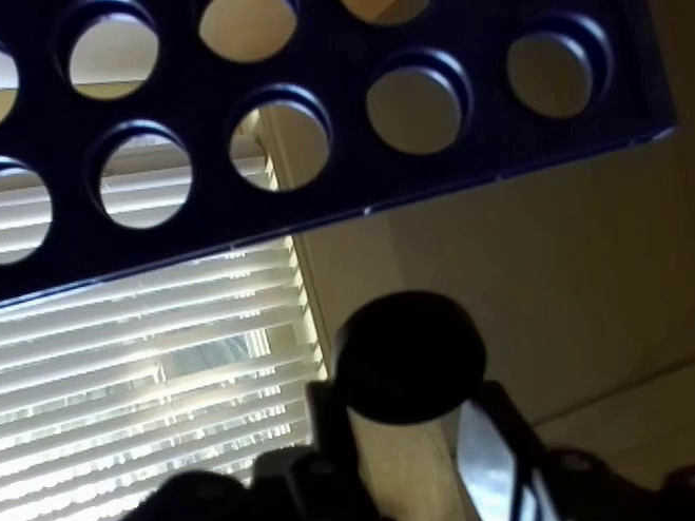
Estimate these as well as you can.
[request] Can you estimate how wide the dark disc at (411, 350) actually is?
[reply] About 3.3 centimeters, judging by the image.
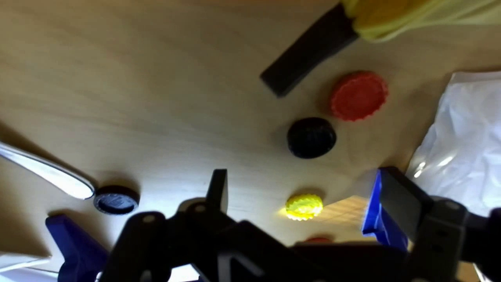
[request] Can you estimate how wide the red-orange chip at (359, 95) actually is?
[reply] About 3.3 centimeters, judging by the image.
